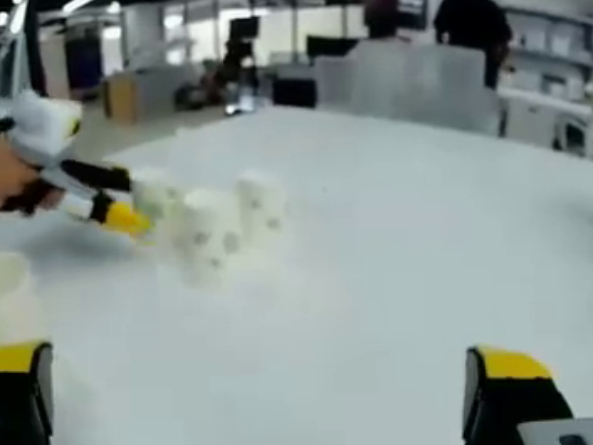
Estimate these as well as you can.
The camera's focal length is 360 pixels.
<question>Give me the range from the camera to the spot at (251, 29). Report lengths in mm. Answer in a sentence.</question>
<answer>The spot at (251, 29) is at a depth of 4250 mm.</answer>
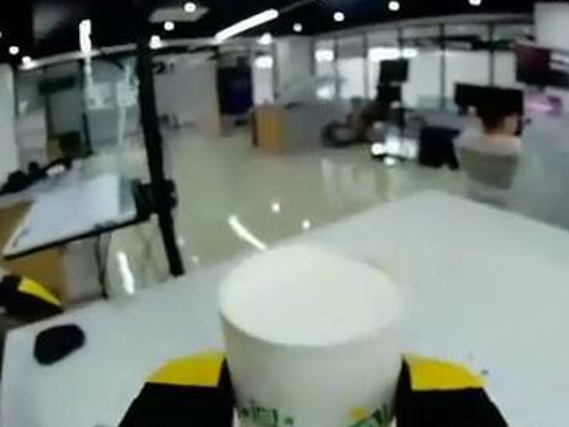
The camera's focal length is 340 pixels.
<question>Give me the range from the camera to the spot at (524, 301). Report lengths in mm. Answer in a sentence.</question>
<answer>The spot at (524, 301) is at a depth of 466 mm.</answer>
